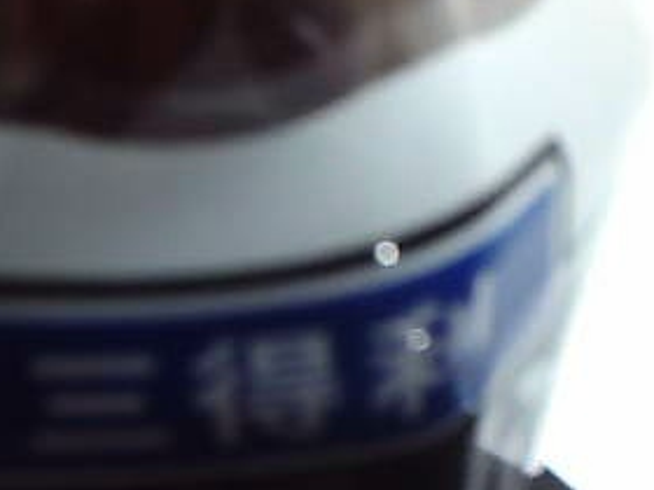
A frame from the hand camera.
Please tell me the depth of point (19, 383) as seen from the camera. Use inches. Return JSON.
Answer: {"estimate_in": 4.2}
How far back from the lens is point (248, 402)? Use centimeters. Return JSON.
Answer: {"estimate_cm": 16.3}
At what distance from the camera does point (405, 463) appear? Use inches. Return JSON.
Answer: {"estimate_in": 4.1}
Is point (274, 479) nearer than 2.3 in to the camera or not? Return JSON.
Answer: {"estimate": false}
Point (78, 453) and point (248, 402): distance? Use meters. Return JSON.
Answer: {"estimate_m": 0.044}
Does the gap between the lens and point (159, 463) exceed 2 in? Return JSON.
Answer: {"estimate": true}
